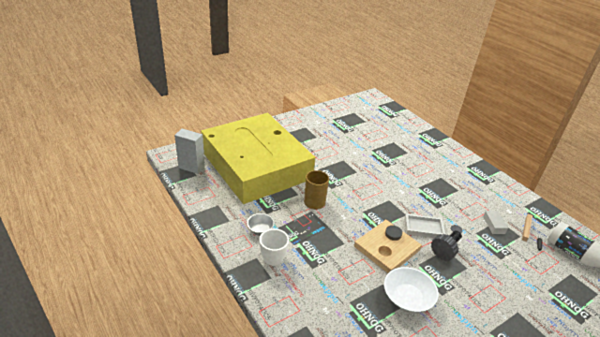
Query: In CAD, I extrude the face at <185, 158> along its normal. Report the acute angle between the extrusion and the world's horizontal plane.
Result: 0 deg
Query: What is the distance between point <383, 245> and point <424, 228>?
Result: 11.0 cm
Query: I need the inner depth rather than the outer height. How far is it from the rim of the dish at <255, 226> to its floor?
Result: 1.6 cm
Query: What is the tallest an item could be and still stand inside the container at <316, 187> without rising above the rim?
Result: 6.0 cm
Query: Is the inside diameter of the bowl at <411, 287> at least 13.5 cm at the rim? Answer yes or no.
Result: No
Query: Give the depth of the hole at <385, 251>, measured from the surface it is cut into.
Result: 1.3 cm
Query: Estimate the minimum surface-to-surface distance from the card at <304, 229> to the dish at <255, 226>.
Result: 1.3 cm
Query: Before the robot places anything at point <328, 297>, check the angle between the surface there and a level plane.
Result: 0 deg
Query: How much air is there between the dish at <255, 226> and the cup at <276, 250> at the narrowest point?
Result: 2.7 cm
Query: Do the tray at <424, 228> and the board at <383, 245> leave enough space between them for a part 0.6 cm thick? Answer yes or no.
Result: Yes
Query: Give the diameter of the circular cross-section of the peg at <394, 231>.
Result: 3.2 cm
